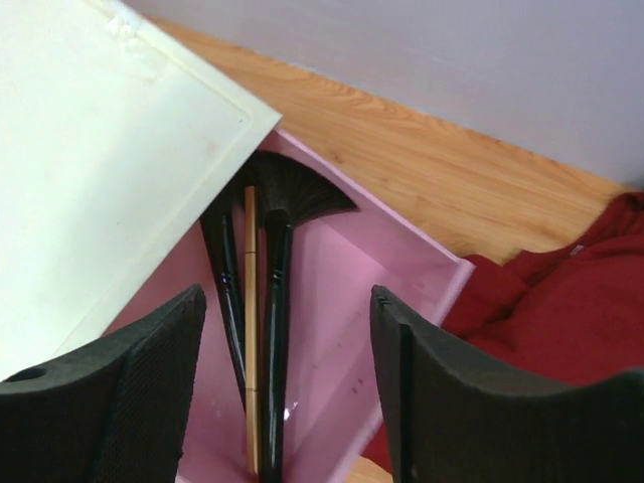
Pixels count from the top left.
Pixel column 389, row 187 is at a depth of 46.6 centimetres.
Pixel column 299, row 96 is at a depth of 47.3 centimetres.
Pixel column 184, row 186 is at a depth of 18.8 centimetres.
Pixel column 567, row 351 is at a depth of 43.5 centimetres.
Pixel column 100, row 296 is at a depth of 17.2 centimetres.
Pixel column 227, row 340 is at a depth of 23.8 centimetres.
